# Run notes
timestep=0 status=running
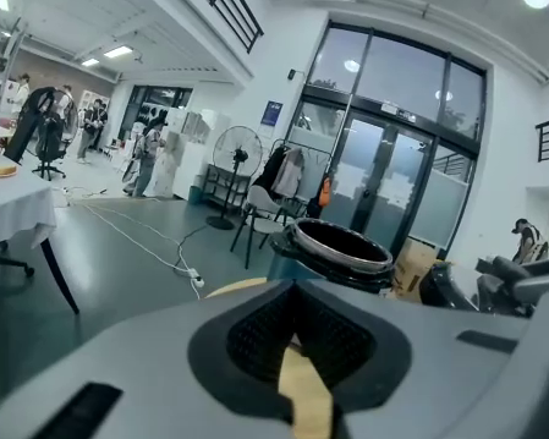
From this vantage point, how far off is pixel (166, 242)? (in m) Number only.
1.79
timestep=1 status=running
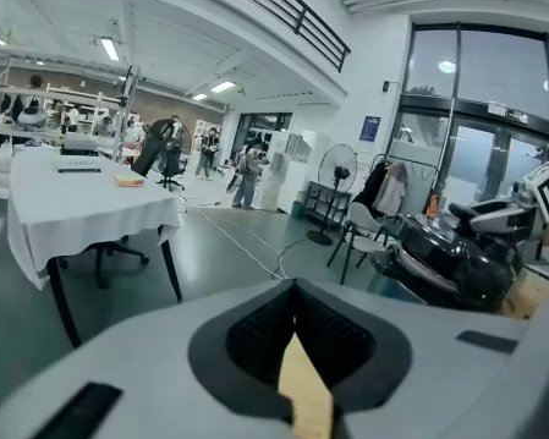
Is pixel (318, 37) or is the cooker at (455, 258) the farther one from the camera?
pixel (318, 37)
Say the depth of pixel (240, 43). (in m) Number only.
1.76
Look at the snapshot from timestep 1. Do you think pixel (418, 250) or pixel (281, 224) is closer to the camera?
pixel (418, 250)
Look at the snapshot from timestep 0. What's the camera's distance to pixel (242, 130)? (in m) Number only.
2.54
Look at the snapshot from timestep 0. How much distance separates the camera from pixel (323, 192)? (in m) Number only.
2.70
